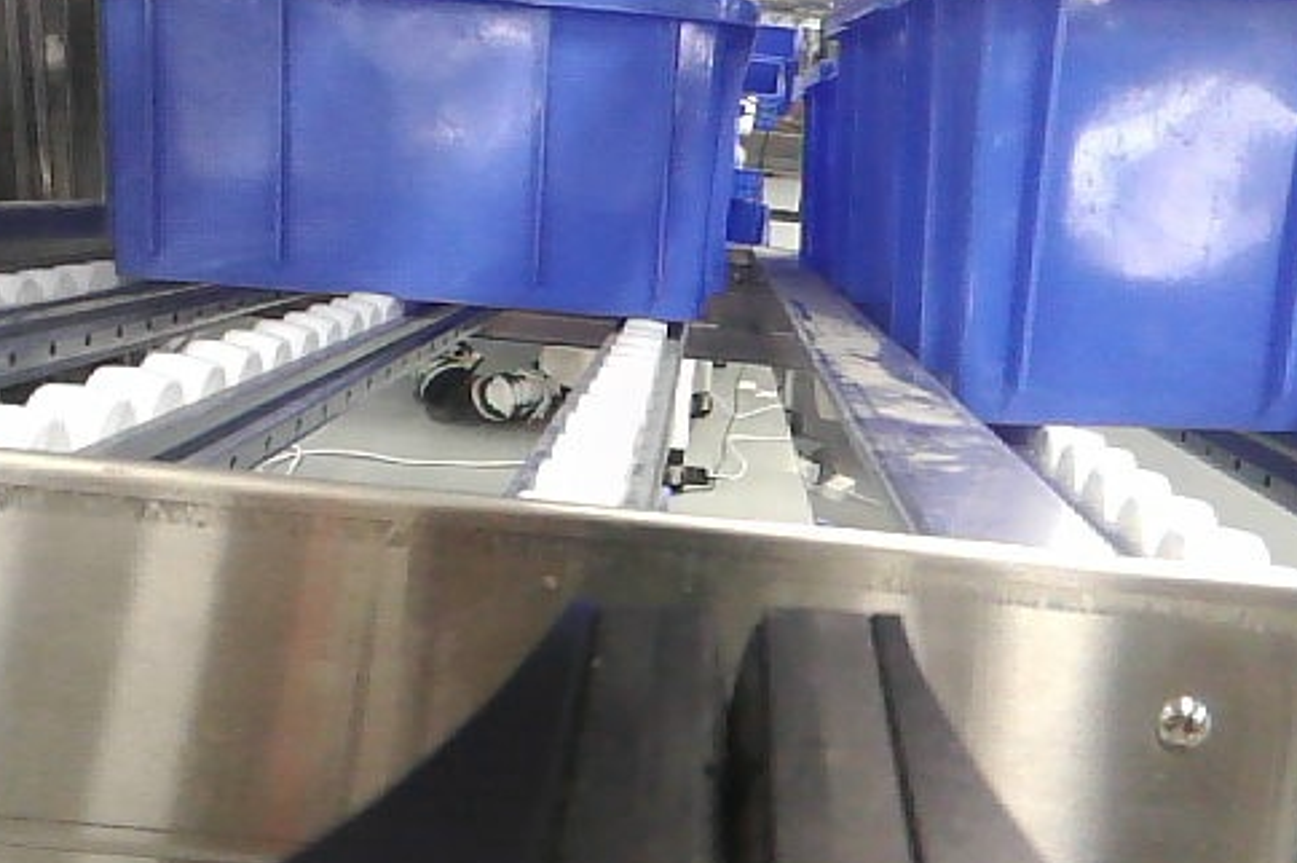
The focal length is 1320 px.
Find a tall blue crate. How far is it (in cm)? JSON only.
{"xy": [333, 124], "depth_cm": 69.8}
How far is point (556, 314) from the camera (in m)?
0.797
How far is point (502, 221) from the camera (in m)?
0.711
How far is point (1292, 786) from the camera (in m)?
0.221
